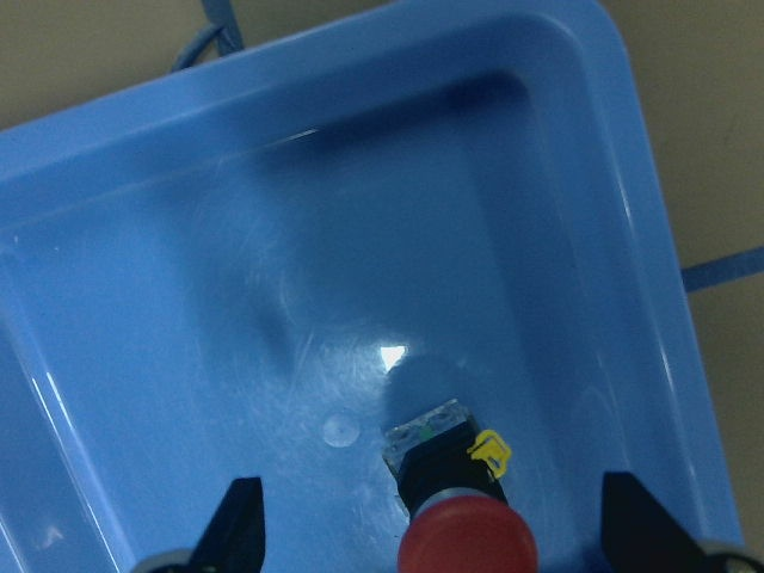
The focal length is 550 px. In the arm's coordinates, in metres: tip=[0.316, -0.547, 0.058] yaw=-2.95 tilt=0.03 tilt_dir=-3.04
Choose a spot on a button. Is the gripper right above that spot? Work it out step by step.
Button: at (460, 503)
Spot straight below the gripper: (428, 487)
Error right in the picture ≈ 0.007 m
Error up in the picture ≈ 0.001 m
Picture right, in the arm's axes = (cos(yaw), sin(yaw)) = (cos(-2.95), sin(-2.95)) = (-0.982, -0.190)
Picture up, in the arm's axes = (-sin(yaw), cos(yaw)) = (0.190, -0.982)
Move = error right · picture right + error up · picture up = 0.007 · (-0.982, -0.190) + 0.001 · (0.190, -0.982) = (-0.007, -0.002) m
New position = tip + move = (0.316, -0.547) + (-0.007, -0.002) = (0.309, -0.549) m
Distance to move = √((-0.007)² + (-0.002)²) = 0.007 m
Lined up (within 0.02 m)? 0.007 < 0.02, so yes
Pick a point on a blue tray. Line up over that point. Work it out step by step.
Blue tray: at (240, 239)
Spot straight below the gripper: (428, 487)
Error right in the picture ≈ -0.063 m
Error up in the picture ≈ 0.071 m
Picture right, in the arm's axes = (cos(yaw), sin(yaw)) = (cos(-2.95), sin(-2.95)) = (-0.982, -0.190)
Picture up, in the arm's axes = (-sin(yaw), cos(yaw)) = (0.190, -0.982)
Move = error right · picture right + error up · picture up = -0.063 · (-0.982, -0.190) + 0.071 · (0.190, -0.982) = (0.075, -0.058) m
New position = tip + move = (0.316, -0.547) + (0.075, -0.058) = (0.391, -0.605) m
Distance to move = √(0.075² + (-0.058)²) = 0.095 m
Lined up to begin with (within 0.02 m)? 0.095 ≥ 0.02, so no
